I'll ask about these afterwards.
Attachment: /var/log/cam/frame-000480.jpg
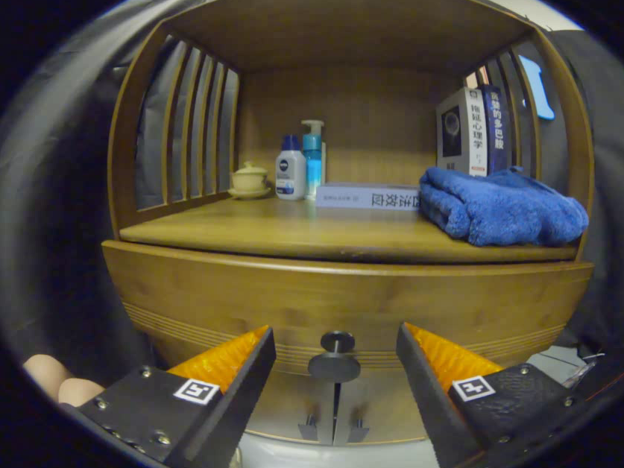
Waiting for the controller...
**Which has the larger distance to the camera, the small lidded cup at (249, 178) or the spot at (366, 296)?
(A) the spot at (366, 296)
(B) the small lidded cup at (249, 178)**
B

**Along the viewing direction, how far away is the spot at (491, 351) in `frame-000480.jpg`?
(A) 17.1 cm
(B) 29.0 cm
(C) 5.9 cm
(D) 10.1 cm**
A

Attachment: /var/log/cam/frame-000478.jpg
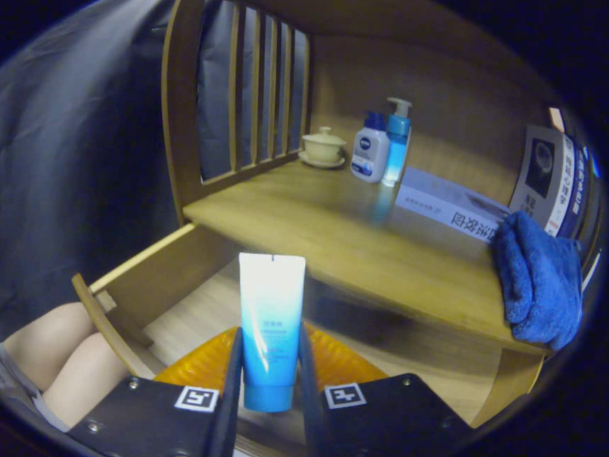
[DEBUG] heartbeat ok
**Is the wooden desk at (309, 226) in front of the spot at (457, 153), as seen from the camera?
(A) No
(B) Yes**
B

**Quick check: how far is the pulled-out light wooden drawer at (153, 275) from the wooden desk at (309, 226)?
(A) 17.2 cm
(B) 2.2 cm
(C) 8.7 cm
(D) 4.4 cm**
A

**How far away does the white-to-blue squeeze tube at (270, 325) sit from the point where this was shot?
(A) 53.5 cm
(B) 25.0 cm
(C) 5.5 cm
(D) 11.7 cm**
D

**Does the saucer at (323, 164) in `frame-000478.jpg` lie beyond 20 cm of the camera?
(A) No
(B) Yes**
B

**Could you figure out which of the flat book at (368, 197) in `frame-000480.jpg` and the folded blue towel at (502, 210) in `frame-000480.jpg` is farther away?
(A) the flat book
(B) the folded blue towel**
A

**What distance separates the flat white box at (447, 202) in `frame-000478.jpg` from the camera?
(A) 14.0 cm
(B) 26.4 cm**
B

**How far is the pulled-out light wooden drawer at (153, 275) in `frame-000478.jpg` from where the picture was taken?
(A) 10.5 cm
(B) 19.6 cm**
B

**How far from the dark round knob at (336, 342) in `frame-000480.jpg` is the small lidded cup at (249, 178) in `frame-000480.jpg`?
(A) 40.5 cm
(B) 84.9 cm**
A

